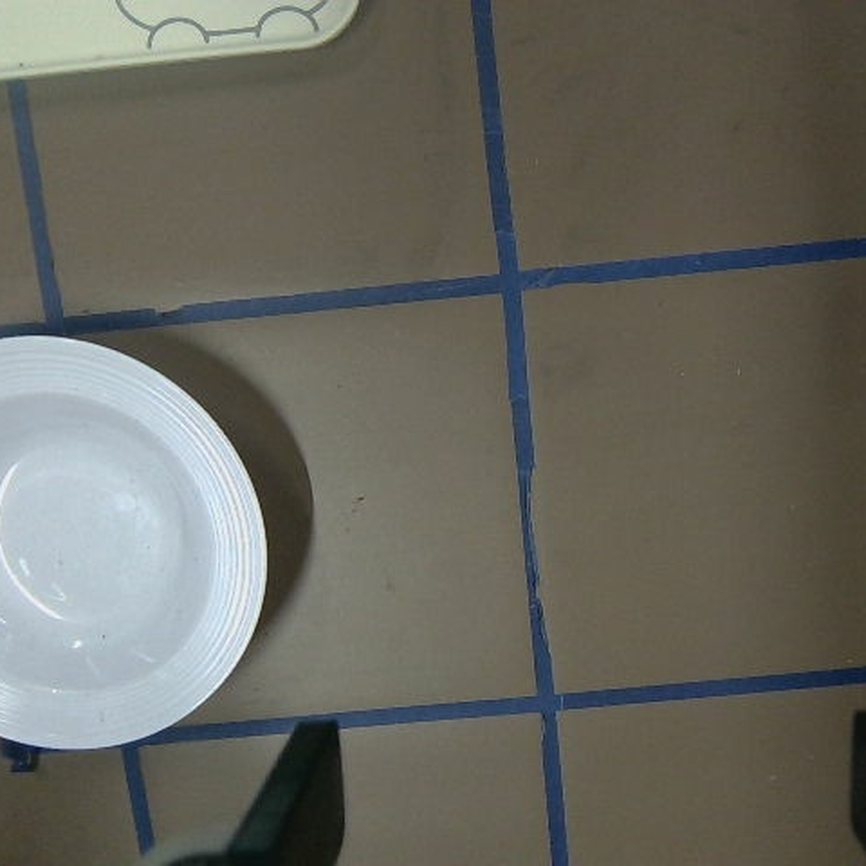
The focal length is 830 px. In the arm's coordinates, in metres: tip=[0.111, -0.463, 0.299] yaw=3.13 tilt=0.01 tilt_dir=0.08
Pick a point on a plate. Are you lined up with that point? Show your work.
Plate: pixel (105, 527)
Going straight down, the gripper lands at: (560, 486)
Gap right in the image ≈ -0.252 m
Gap up in the image ≈ -0.018 m
Image right, in the arm's axes = (cos(yaw), sin(yaw)) = (cos(3.13), sin(3.13)) = (-1.000, 0.012)
Image up, in the arm's axes = (-sin(yaw), cos(yaw)) = (-0.012, -1.000)
Move = gap right × image right + gap up × image up = -0.252 × (-1.000, 0.012) + (-0.018) × (-0.012, -1.000) = (0.252, 0.015) m
New position = tip + move = (0.111, -0.463) + (0.252, 0.015) = (0.363, -0.448) m
Length of the move = √(0.252² + 0.015²) = 0.252 m
Lined up (within 0.02 m)? 0.252 ≥ 0.02, so no
